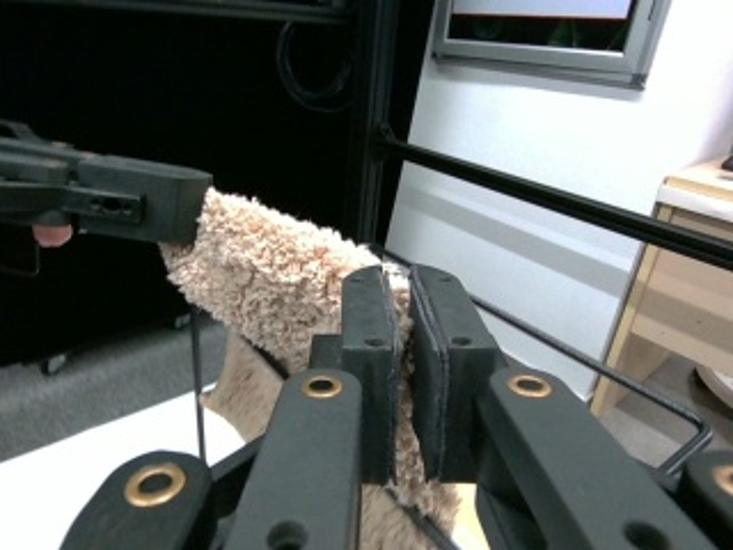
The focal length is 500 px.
Prompt: Quick one: depth of the cloth at column 269, row 280?
Response: 15.7cm

Prompt: Tell me how far into the scene the surface at column 95, row 480 sits, measured from the camera.
Response: 43.5cm

Prompt: depth of the surface at column 509, row 101
Response: 136.8cm

Prompt: Is the surface at column 282, row 230 at less than 27cm from the camera?
Response: Yep

Prompt: I'm trying to figure out if the surface at column 521, row 72 or the surface at column 429, row 370 is closer to the camera. Which?
Response: The surface at column 429, row 370

Prompt: Estimate depth: the surface at column 202, row 53.
Response: 120.5cm

